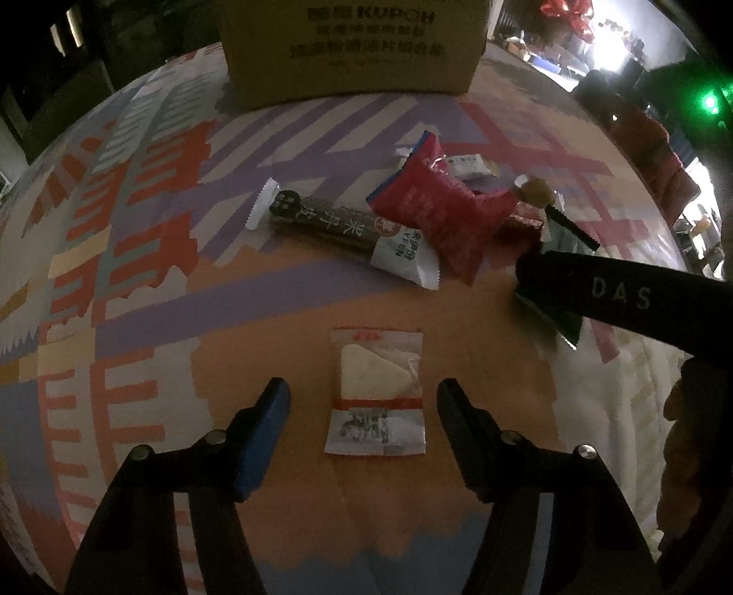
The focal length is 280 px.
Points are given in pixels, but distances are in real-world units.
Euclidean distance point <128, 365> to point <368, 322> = 14cm
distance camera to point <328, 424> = 12cm
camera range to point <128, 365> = 12cm
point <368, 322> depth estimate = 14cm
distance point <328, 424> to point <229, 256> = 10cm
